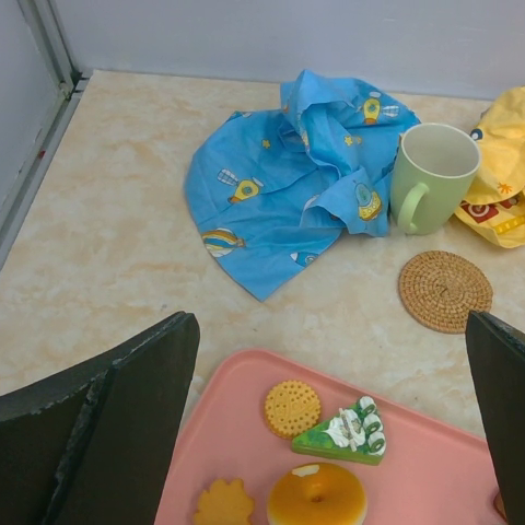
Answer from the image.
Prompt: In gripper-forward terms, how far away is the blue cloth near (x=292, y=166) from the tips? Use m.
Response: 0.358 metres or so.

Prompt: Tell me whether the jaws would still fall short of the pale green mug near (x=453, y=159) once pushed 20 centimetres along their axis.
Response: Yes

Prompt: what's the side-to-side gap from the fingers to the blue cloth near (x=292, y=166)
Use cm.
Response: That's 4.5 centimetres left.

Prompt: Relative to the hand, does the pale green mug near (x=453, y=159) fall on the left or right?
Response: Going by the photo, right.

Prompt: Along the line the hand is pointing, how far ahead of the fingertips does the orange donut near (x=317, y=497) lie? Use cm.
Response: Approximately 0.6 centimetres.

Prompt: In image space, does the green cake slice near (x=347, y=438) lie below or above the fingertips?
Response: The green cake slice near (x=347, y=438) appears below the fingertips in the picture.

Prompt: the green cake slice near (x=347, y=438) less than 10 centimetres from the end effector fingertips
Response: No

